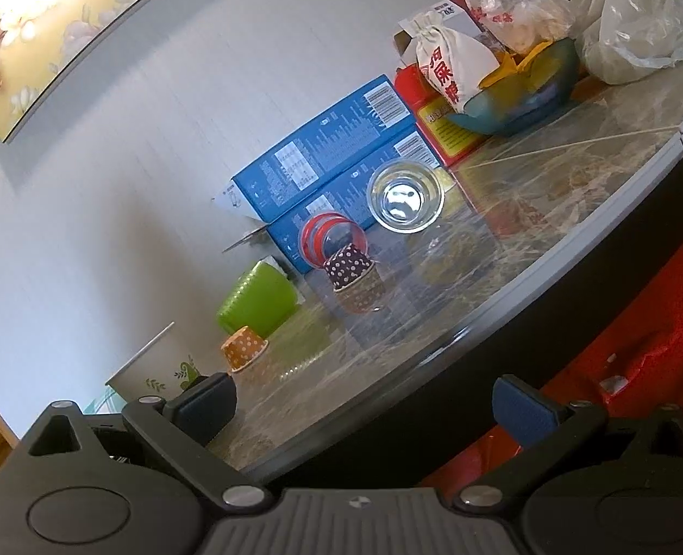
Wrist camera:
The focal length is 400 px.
(1) Could you tell me how far apart the spot at 582,322 and the spot at 168,461 really are?
Solution: approximately 18.8 cm
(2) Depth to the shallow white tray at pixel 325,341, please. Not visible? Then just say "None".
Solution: None
(3) Where in the image do you see any blue boxes, and how far from the camera (in cm)? Not visible? Then just say "None".
Solution: 327,163, 64.0 cm
(4) Say whether the spot at 435,370 is located less than 10 cm from the camera that shot this. Write 1 for yes and 0 for no.
Solution: 0
